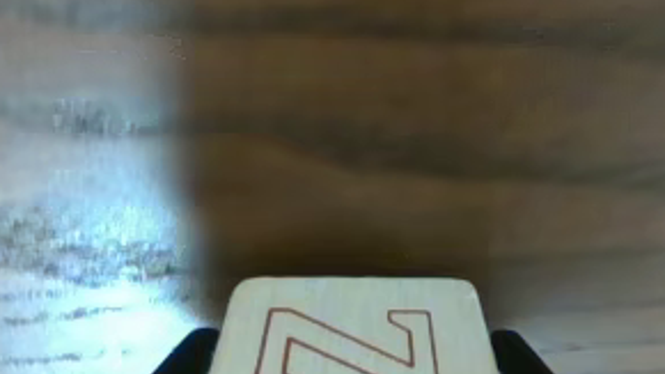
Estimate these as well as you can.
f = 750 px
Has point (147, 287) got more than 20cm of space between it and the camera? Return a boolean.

false

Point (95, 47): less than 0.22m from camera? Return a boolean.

true

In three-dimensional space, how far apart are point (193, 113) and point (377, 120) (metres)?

approximately 0.023m

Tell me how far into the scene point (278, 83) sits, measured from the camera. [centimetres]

approximately 9.3cm

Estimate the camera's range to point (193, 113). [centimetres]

approximately 9.5cm

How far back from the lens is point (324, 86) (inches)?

approximately 3.7in

